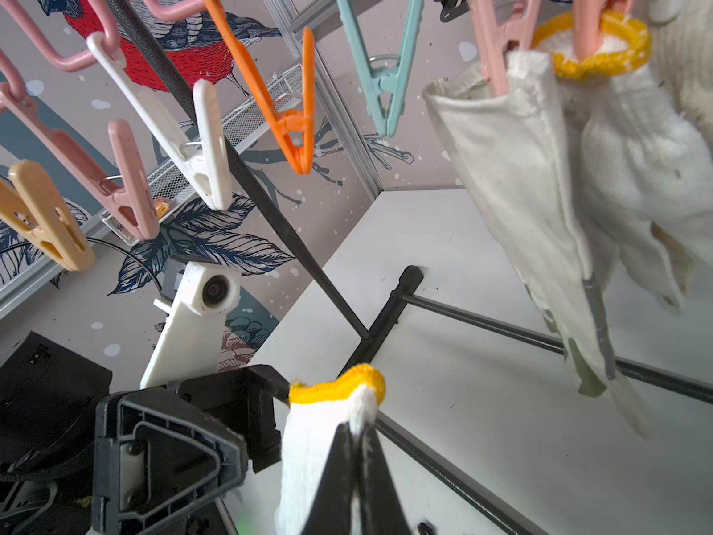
what is distance of point 563,487 to the camera
roughly 0.294 m

what is distance of point 276,254 to the camera
roughly 0.748 m

what is distance of point 242,238 to the camera
roughly 0.689 m

what is distance of point 613,118 to the camera
roughly 0.154 m

what is distance of point 459,511 to the camera
roughly 0.320 m

what is distance of point 169,243 to the camera
roughly 0.590 m

For this image, determine the depth of point 150,404.
roughly 0.157 m

